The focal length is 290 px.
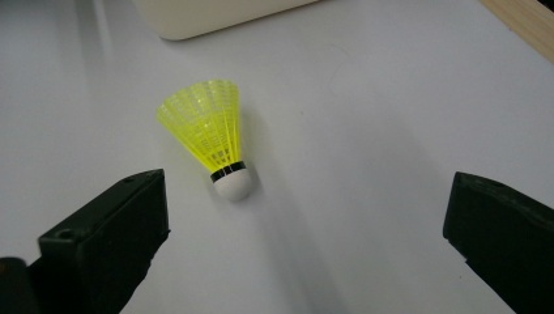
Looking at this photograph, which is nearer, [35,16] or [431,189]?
[431,189]

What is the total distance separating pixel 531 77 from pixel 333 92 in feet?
0.615

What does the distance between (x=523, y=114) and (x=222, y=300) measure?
0.951 ft

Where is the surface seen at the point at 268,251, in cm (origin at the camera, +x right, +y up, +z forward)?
(-0.6, -6.6, 19.9)

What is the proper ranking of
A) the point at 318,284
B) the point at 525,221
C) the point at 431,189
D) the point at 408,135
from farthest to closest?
the point at 408,135 > the point at 431,189 > the point at 318,284 > the point at 525,221

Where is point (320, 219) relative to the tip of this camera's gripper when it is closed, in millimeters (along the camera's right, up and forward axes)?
(24, -39, 96)

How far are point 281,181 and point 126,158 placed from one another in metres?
0.130

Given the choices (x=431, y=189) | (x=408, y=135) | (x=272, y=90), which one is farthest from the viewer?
(x=272, y=90)

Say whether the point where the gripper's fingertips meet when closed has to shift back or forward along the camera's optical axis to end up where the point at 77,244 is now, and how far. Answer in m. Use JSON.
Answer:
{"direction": "back", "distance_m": 0.064}

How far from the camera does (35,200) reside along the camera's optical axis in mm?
220

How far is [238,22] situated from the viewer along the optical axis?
0.953ft

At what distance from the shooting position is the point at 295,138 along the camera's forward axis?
239mm

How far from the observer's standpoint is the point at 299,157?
0.231 m

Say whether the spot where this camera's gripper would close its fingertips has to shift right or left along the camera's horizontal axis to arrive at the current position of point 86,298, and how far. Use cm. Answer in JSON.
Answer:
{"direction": "left", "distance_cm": 4.3}

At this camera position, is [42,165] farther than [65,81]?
No

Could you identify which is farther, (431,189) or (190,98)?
(431,189)

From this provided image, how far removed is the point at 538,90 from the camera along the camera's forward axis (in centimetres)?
25.8

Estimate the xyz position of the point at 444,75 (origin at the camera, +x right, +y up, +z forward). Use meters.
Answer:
(0.160, 0.077, 0.268)

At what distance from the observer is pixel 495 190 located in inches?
2.69

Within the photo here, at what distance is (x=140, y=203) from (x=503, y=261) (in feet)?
0.280

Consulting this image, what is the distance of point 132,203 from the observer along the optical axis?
6.1cm

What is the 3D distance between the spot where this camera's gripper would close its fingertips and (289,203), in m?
0.106

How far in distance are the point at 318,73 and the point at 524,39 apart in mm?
215

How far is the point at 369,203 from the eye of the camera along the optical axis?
0.696ft

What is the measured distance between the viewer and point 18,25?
30.6 cm

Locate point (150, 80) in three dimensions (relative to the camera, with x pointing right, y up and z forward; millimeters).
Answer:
(-120, 73, 271)

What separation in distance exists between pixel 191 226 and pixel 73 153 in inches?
4.91
